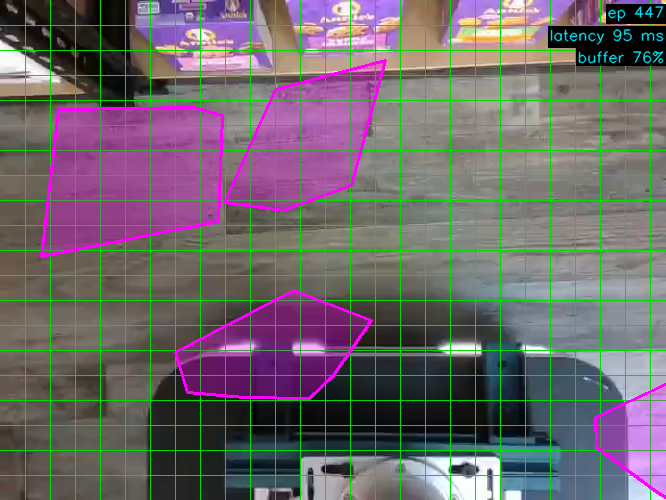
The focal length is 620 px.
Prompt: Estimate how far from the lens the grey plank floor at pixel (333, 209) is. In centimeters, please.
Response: The distance between the camera and the grey plank floor at pixel (333, 209) comes out to 99.2 centimeters.

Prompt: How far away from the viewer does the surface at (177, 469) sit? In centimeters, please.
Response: The estimated depth of the surface at (177, 469) from the camera is 64.9 centimeters.

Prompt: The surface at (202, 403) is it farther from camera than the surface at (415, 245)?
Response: No.

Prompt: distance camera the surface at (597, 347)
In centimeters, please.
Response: From where the picture was taken, the surface at (597, 347) is about 97.8 centimeters away.

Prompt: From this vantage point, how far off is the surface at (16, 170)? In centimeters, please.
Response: The camera sees the surface at (16, 170) at a depth of 100.6 centimeters.

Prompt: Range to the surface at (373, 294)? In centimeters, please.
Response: In camera coordinates, the surface at (373, 294) has a depth of 98.8 centimeters.

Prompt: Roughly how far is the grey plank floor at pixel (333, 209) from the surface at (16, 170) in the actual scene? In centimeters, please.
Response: Measured point to point, the grey plank floor at pixel (333, 209) and the surface at (16, 170) are 50.9 centimeters apart.

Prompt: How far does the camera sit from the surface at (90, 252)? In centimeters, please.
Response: The range from the camera to the surface at (90, 252) is 100.2 centimeters.

